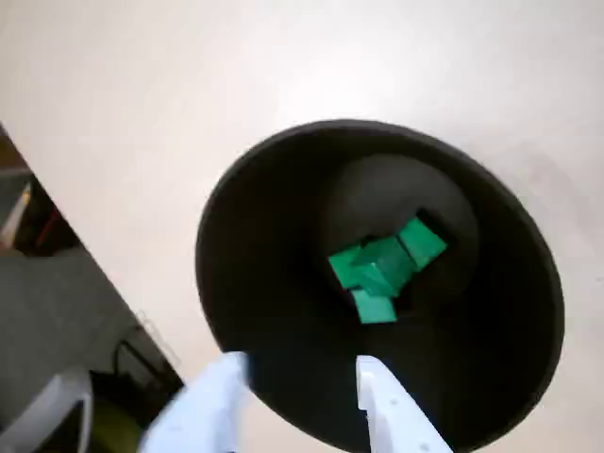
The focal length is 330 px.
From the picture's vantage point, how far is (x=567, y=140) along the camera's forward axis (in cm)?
17.3

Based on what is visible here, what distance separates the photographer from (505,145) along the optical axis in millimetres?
186

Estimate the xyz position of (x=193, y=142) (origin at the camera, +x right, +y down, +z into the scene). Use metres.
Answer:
(-0.069, -0.090, 0.278)

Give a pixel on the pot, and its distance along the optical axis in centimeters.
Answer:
[273,217], 20.3 centimeters

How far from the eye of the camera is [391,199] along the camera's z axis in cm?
21.5

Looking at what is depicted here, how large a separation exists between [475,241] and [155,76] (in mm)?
275

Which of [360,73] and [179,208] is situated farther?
[179,208]

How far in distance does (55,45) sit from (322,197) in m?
0.31

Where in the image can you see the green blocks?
[382,267]

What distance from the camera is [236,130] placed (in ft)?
0.84

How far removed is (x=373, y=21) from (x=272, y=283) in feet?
0.57

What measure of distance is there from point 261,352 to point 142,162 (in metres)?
0.22

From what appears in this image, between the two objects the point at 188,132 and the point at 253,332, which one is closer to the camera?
the point at 253,332

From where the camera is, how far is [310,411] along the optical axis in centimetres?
17.6

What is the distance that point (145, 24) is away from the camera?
0.883ft

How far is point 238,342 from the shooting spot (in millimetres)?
183

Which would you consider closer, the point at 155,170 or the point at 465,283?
the point at 465,283

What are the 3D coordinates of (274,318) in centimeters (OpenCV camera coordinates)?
(-0.1, 4.5, 20.6)

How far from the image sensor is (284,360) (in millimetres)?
194
